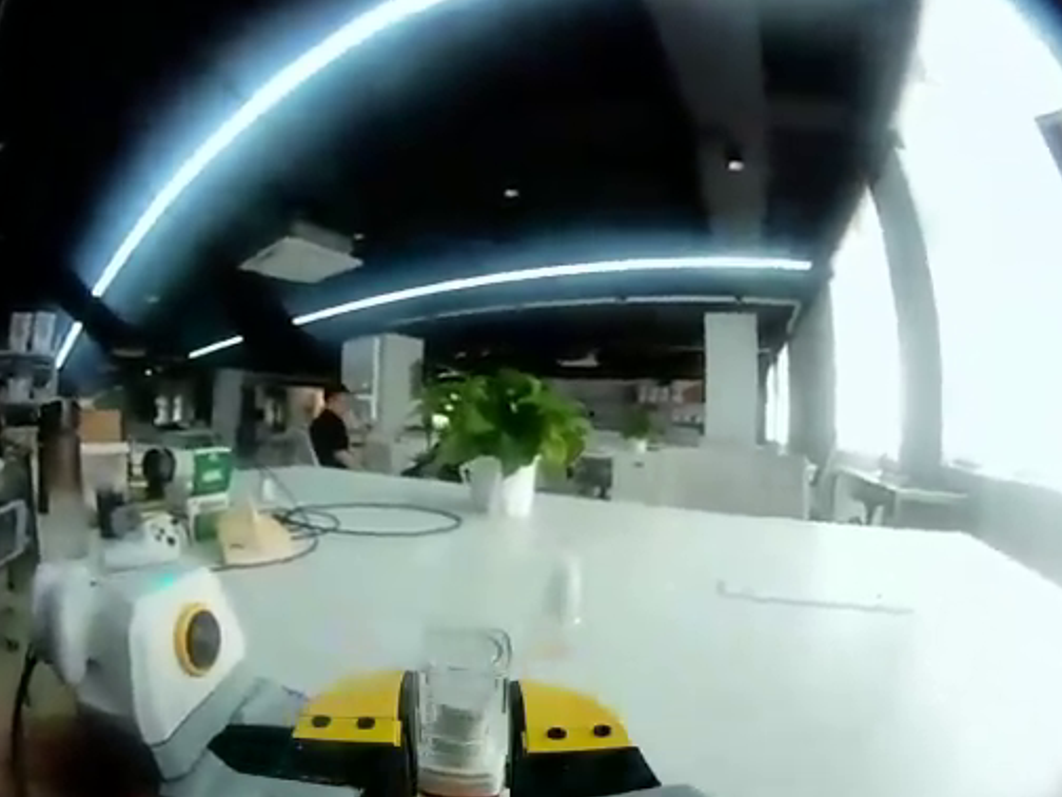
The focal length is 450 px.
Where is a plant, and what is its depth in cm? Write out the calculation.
Position in the image: (504, 414)
Edge pixels: (440, 429), (582, 412)
Apparent span = √((582 - 440)² + (429 - 412)²) = 143 px
Real span ≈ 30.2 cm
Distance from the camera = focal length · real span / apparent span = 450 · 30.2 / 143 = 95.0 cm
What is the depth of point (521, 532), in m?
0.855
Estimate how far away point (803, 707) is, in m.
0.242
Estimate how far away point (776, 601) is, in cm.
46.2
